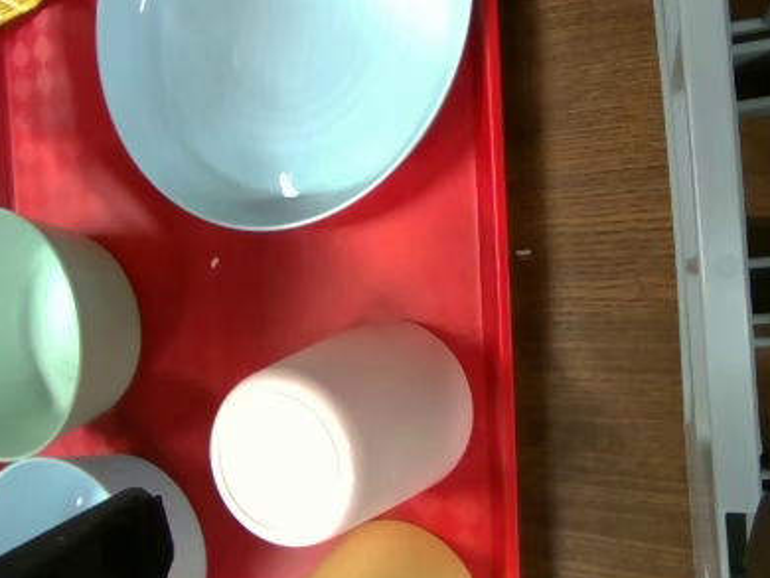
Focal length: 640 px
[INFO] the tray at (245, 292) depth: 0.302 m
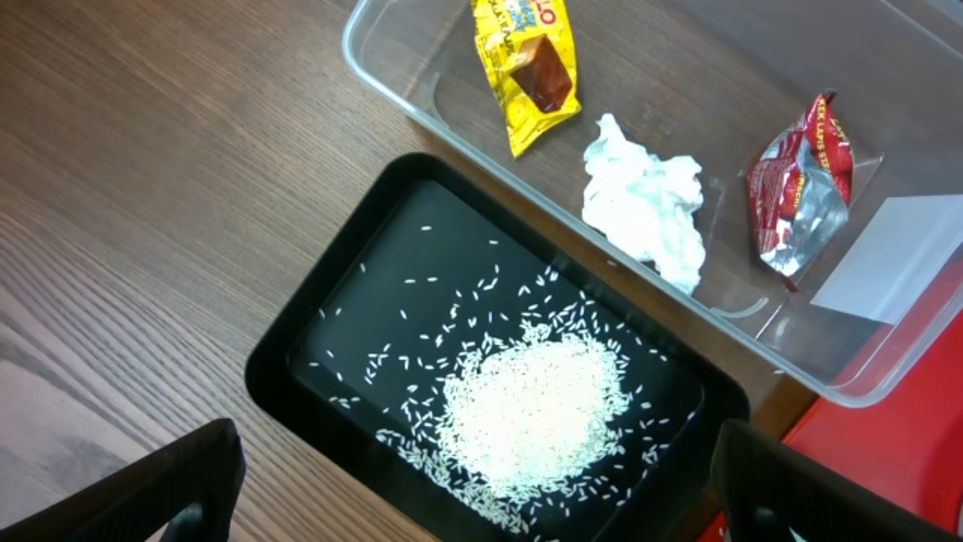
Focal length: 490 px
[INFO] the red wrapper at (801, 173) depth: 0.279 m
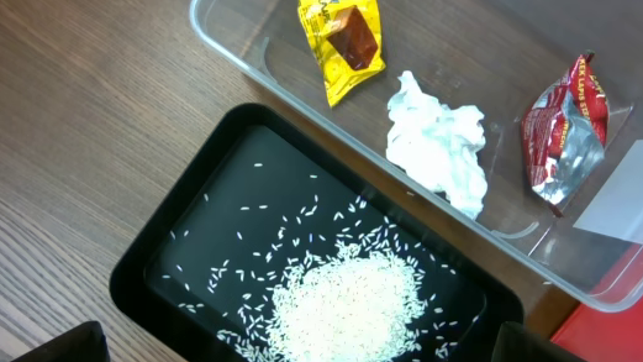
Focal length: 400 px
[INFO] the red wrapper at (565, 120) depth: 0.278 m
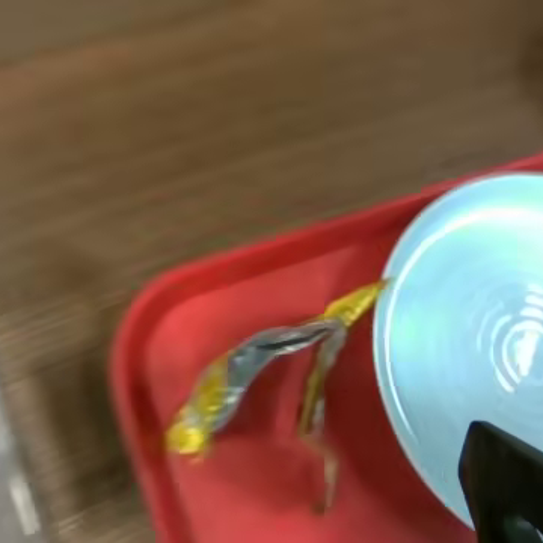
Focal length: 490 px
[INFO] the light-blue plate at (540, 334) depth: 0.255 m
